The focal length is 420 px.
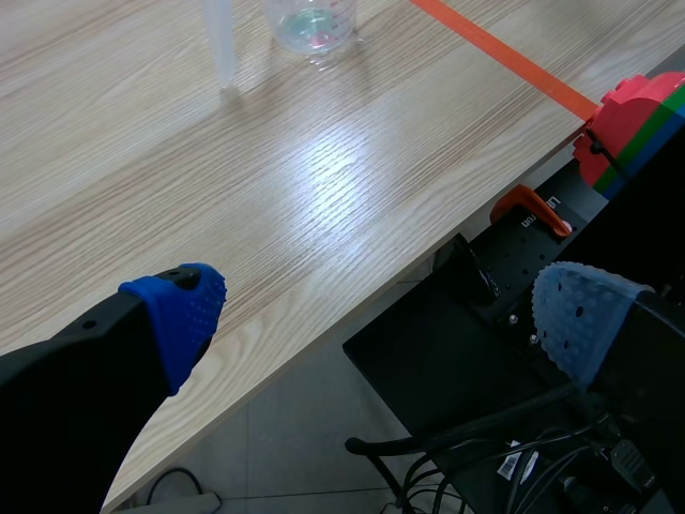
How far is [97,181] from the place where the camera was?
1.040 feet

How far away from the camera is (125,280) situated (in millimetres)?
282

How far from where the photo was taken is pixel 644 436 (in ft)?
0.251

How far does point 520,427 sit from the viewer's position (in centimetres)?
43.1

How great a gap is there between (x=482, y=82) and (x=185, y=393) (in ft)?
1.035

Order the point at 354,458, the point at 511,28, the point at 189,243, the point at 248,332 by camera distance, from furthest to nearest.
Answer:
the point at 354,458 → the point at 511,28 → the point at 189,243 → the point at 248,332

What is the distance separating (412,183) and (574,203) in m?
0.325

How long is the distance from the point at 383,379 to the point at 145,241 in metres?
0.304

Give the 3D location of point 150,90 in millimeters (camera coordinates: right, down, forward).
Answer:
(-165, -148, 353)

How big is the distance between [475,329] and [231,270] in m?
0.309

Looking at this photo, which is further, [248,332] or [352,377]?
[352,377]

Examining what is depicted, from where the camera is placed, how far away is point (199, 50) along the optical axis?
370mm

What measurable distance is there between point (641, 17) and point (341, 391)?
0.821 m

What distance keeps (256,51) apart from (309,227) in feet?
0.606

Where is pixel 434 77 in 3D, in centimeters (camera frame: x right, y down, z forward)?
(7.2, -15.3, 34.1)

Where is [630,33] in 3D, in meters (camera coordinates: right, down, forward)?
(0.240, -0.195, 0.350)

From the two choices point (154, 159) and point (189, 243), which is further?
point (154, 159)

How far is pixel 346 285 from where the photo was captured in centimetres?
27.3

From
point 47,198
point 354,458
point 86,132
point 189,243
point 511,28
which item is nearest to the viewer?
point 189,243

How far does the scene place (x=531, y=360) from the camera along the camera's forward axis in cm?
45.7

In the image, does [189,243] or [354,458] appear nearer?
[189,243]

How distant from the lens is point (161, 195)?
308 mm

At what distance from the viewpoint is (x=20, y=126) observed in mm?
344
